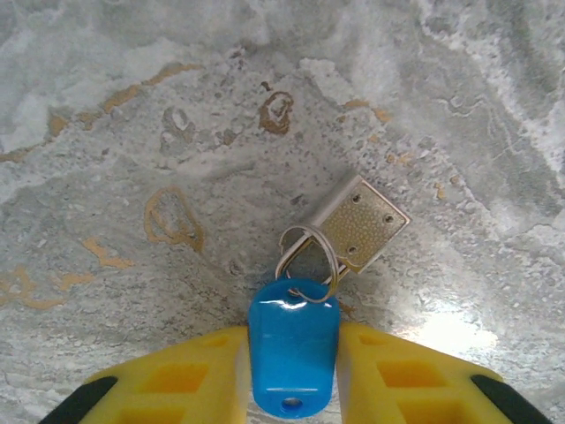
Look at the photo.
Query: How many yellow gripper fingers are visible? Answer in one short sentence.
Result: There are two yellow gripper fingers.
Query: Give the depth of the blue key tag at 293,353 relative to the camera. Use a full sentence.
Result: The distance between the lens and the blue key tag at 293,353 is 0.086 meters.
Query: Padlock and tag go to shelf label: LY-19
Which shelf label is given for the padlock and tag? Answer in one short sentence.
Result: The shelf label is LY-19.
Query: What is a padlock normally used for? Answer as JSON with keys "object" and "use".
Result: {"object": "padlock", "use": "locking things shut"}
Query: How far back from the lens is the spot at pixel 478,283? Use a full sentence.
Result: The spot at pixel 478,283 lies at roughly 0.089 meters from the camera.
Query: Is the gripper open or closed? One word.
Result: Closed
